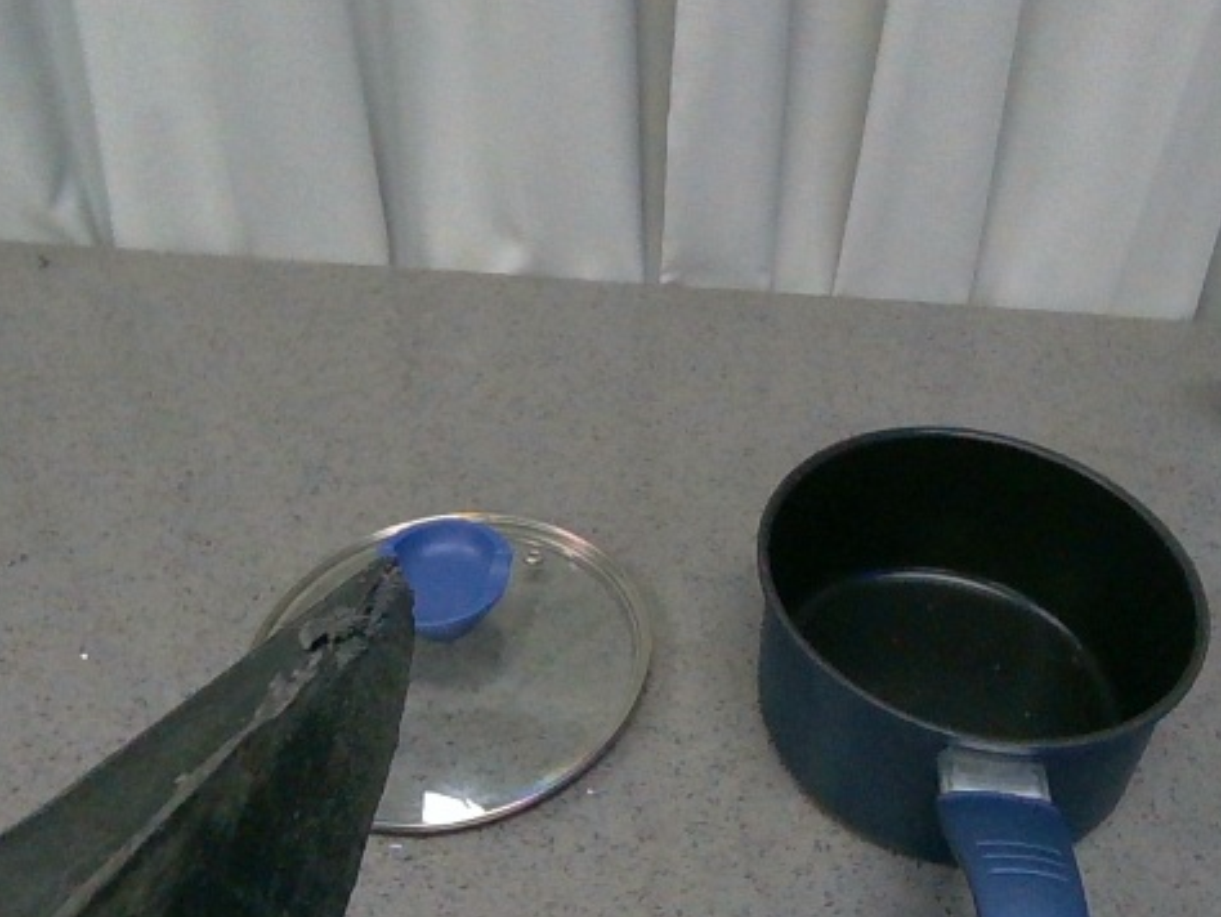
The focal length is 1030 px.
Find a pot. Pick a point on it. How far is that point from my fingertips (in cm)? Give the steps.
Where the fingertips would meet: pixel (842, 595), depth ≈ 10.2 cm
Pot: pixel (987, 624), depth ≈ 46.6 cm
Ahead = object depth - fingertip depth = 46.6 - 10.2 = 36.4 cm
Right of the fingertips ≈ 10.3 cm
Down from the fingertips ≈ 7.9 cm
Distance = sqrt(ahead^2 + right^2 + down^2) = sqrt(36.4^2 + 10.3^2 + 7.9^2) = 38.6 cm
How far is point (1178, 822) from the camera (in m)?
0.39
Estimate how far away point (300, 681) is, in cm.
7.8
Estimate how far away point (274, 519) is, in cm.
50.6
